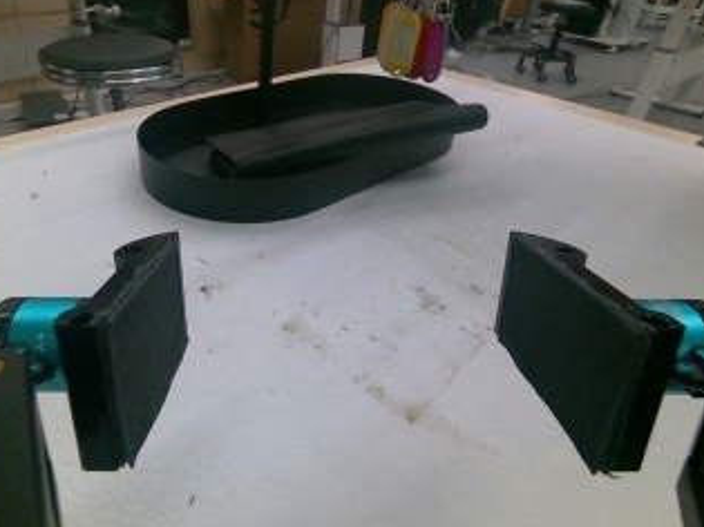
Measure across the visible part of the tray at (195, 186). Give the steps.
Real size ≈ 24.2 cm
Edges: (141, 179), (483, 109)
Size in pixels = sqrt((483 - 141)^2 + (179 - 109)^2) = 349 px
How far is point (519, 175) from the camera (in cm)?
38.9
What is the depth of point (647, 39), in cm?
355.3
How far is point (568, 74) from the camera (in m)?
3.009
